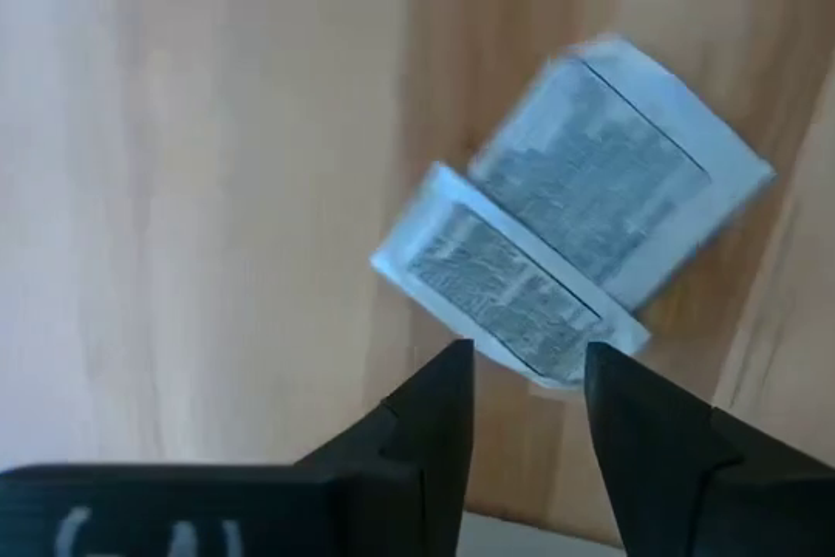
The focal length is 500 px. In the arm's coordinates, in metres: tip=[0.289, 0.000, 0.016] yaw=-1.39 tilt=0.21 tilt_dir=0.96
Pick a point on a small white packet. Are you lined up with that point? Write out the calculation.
Small white packet: at (463, 257)
Going straight down, the gripper lands at: (542, 347)
Error right in the picture ~ -0.019 m
Error up in the picture ~ 0.022 m
Picture right, in the arm's axes = (cos(yaw), sin(yaw)) = (cos(-1.39), sin(-1.39)) = (0.180, -0.984)
Picture up, in the arm's axes = (-sin(yaw), cos(yaw)) = (0.984, 0.180)
Move = error right * picture right + error up * picture up = -0.019 * (0.180, -0.984) + 0.022 * (0.984, 0.180) = (0.018, 0.023) m
Goal = tip + move = (0.289, 0.000) + (0.018, 0.023) = (0.307, 0.023) m
Distance to move = sqrt(0.018**2 + 0.023**2) = 0.029 m
Lined up (within 0.02 m)? 0.029 >= 0.02, so no
